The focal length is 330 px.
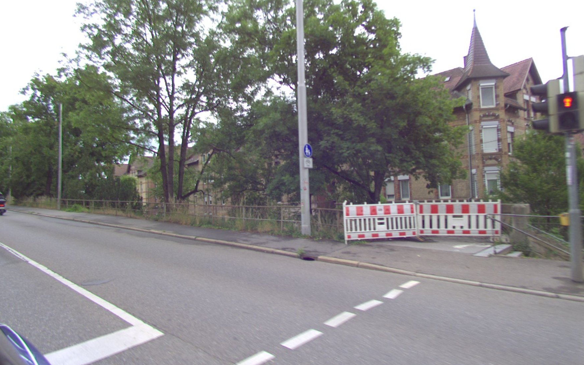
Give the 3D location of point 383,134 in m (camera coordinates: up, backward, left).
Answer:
(1.60, -11.37, -3.15)

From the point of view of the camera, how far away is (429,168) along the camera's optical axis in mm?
11831

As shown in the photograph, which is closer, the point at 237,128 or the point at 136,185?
the point at 237,128

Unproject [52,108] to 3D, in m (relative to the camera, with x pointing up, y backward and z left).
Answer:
(7.39, -33.99, 24.66)

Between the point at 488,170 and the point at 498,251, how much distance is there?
19.3m

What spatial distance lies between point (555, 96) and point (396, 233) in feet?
15.6

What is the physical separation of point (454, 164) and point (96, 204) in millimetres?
26856

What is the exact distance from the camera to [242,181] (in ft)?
55.5

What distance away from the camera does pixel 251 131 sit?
15399 mm

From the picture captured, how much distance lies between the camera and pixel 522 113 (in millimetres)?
27502

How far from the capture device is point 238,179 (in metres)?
18.2

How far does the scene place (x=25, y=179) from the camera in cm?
3579

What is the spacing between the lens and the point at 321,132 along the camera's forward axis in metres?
12.7

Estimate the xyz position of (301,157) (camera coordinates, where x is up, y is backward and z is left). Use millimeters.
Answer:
(743, -10172, -301)

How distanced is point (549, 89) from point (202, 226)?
1202 cm

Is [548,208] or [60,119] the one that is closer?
[548,208]

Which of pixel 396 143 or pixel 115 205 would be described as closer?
pixel 396 143

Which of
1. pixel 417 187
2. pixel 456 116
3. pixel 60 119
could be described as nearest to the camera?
pixel 456 116

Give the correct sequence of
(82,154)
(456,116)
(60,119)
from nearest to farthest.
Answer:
(456,116) < (82,154) < (60,119)

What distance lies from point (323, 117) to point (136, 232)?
334 inches

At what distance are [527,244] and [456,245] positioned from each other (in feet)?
5.41

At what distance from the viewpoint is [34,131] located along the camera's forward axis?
3343cm

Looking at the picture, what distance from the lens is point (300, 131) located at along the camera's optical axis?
12.3 meters
